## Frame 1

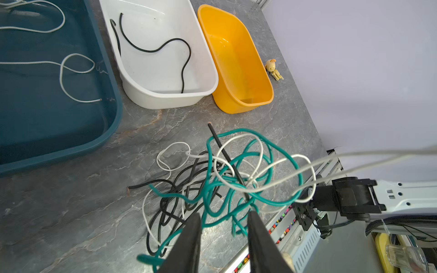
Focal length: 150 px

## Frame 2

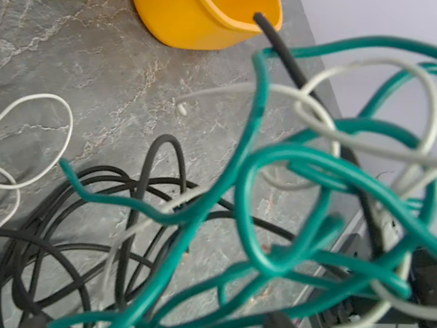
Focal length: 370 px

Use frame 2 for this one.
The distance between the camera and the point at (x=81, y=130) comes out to 22.3 centimetres.
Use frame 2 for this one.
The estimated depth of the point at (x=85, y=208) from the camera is 21.5 centimetres.
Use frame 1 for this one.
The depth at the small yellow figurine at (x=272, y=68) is 52.1 centimetres.
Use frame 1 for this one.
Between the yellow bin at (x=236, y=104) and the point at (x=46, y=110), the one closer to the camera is the point at (x=46, y=110).
